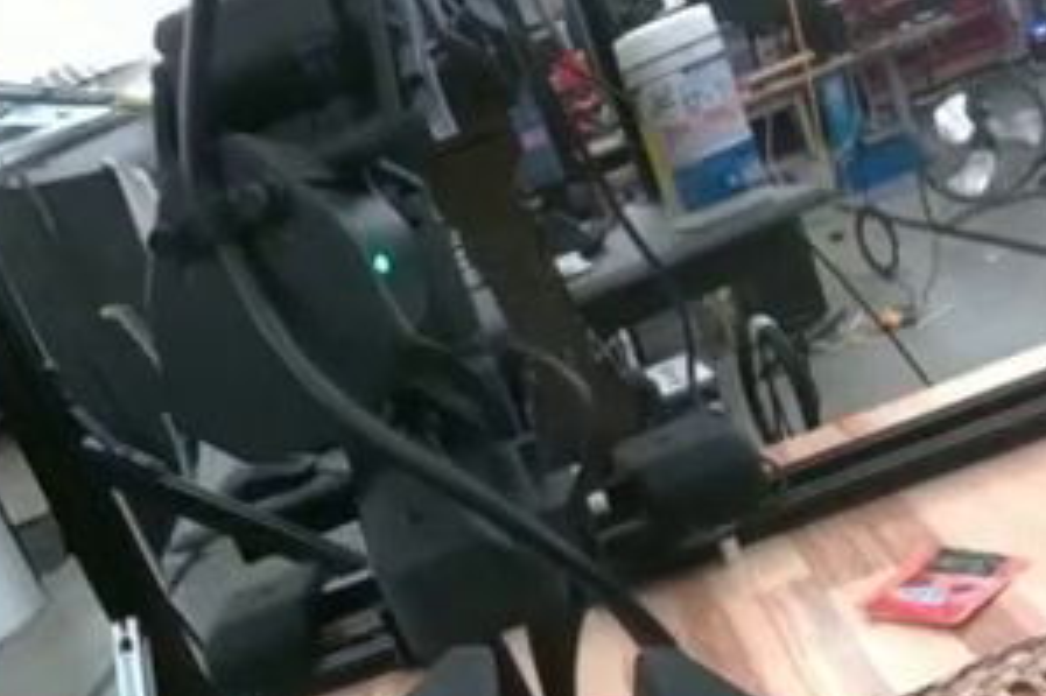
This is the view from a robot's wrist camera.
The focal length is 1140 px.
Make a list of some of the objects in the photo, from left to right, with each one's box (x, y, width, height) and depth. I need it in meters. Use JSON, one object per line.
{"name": "white bucket", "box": [616, 3, 150, 210], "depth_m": 1.182}
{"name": "red snack packet", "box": [864, 546, 161, 80], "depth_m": 0.637}

